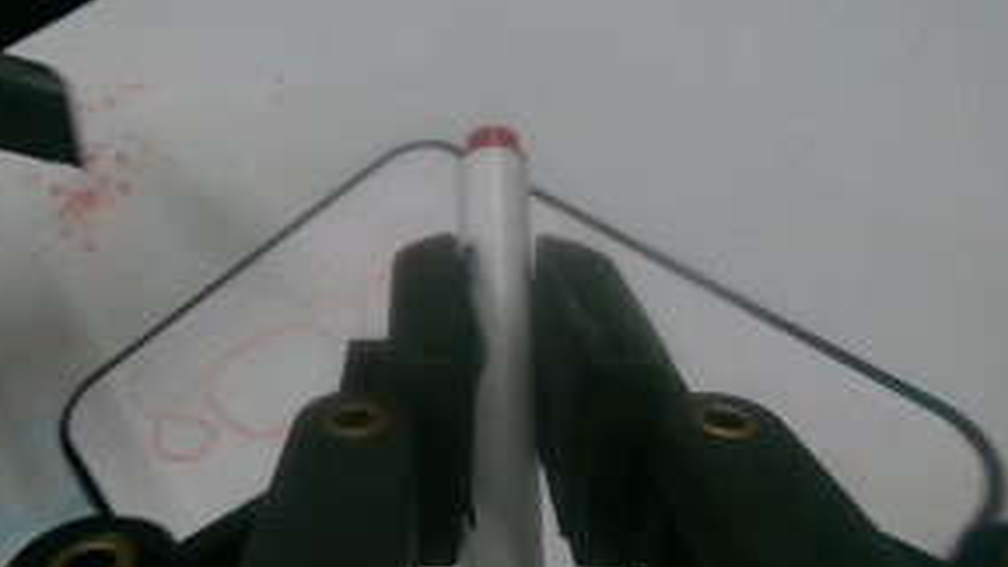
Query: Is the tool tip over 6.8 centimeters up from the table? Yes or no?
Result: Yes
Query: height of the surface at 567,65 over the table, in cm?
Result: Relative to the table, the height of the surface at 567,65 is 0.0 centimeters.
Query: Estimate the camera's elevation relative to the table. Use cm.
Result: The camera is 17.3 centimeters above the table.
